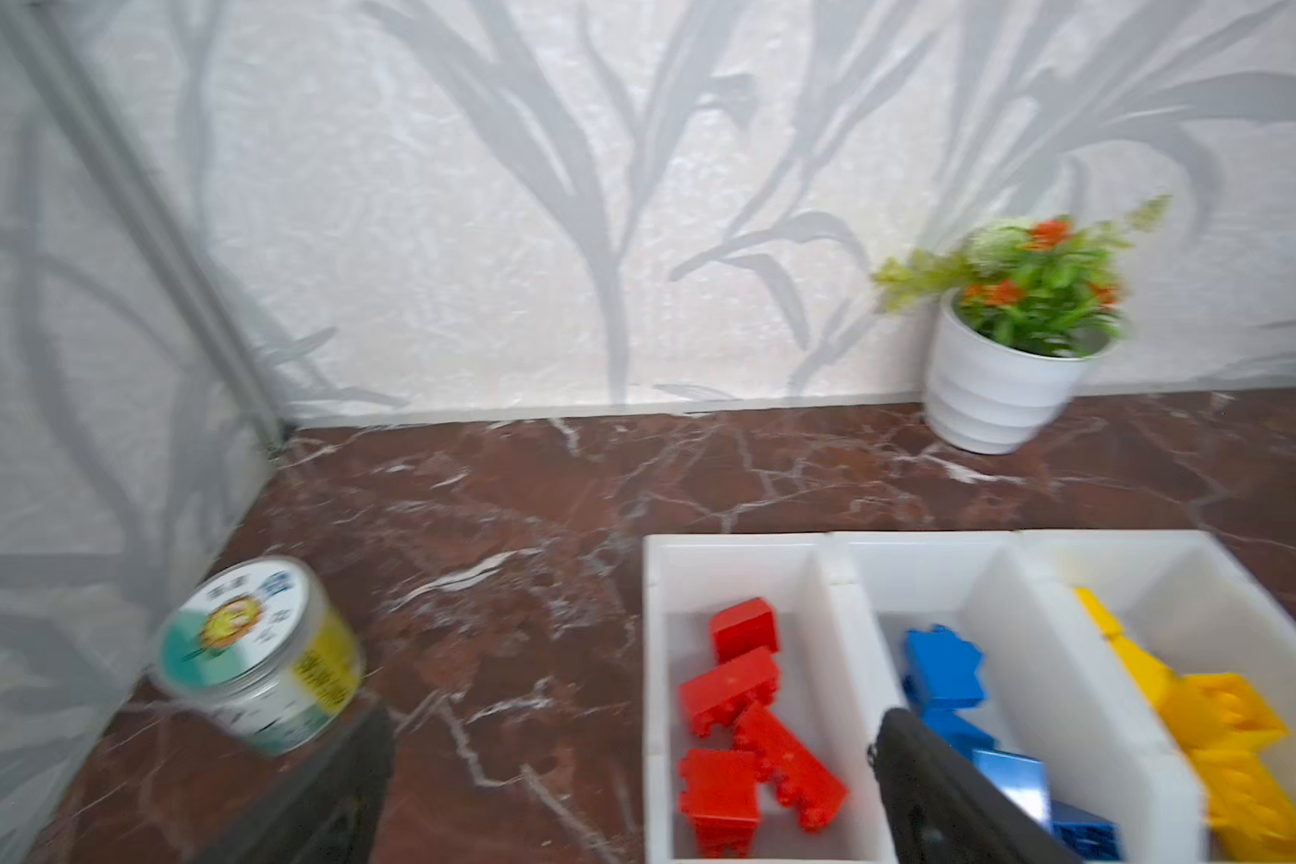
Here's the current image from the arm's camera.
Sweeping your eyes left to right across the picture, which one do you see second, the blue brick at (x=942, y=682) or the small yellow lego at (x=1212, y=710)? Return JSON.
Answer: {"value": "the small yellow lego"}
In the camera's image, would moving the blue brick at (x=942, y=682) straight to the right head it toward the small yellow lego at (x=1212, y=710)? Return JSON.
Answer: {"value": "yes"}
